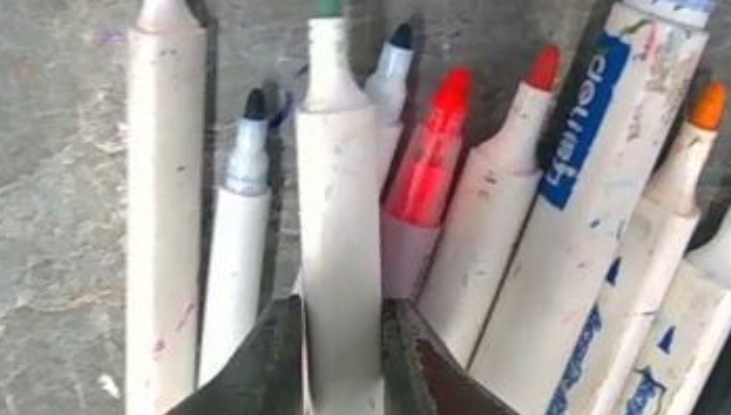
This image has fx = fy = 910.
| measured depth of pixel [256, 164] | 6 inches. |
| pixel [474, 338] depth (from camera) | 6 inches. |
| 3D dist pixel [510, 61] to pixel [34, 143] | 3 inches. |
| line length pixel [466, 351] to pixel [256, 164] | 2 inches. |
| pixel [698, 168] camera distance | 6 inches. |
| pixel [510, 61] camera range | 6 inches. |
